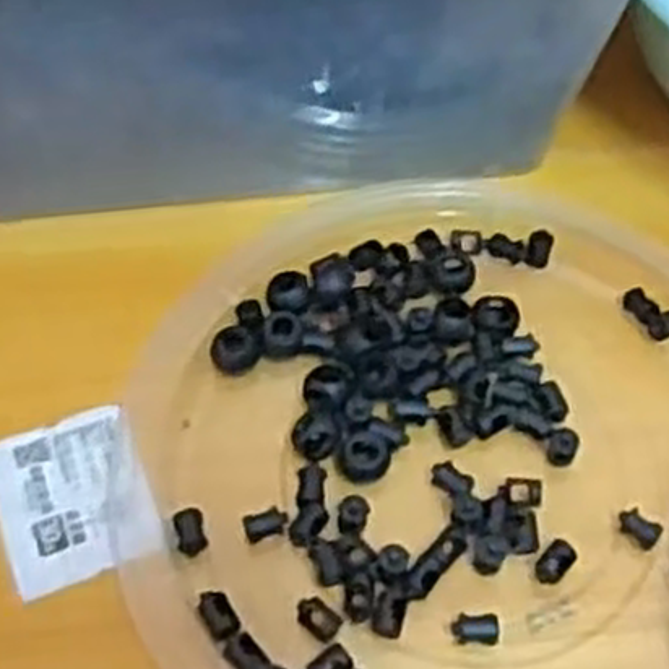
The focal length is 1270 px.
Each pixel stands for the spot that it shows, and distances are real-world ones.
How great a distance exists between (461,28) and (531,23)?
0.03 meters

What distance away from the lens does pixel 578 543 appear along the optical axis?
43.7cm

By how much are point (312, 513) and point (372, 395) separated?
0.156ft

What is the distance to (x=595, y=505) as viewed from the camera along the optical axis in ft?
1.45

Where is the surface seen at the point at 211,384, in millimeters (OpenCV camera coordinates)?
(-44, 17, 467)

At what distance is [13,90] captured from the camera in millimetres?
439

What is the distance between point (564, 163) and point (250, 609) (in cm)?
23.3

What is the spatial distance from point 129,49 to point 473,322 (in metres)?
0.16

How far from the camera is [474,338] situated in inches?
18.40

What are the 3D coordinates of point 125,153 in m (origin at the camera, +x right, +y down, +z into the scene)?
(-0.076, -0.066, 0.466)

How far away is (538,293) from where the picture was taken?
1.598ft

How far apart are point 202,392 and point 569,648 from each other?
15.3 centimetres

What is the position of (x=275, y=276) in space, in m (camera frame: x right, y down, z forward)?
(-0.022, -0.022, 0.478)

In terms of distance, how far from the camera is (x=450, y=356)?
0.46 metres

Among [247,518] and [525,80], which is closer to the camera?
[247,518]

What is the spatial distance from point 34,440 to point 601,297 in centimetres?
21.5

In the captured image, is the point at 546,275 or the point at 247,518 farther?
the point at 546,275

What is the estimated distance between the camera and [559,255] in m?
0.50

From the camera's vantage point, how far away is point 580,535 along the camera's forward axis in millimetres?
439

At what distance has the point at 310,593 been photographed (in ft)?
1.38

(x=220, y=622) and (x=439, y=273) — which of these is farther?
(x=439, y=273)
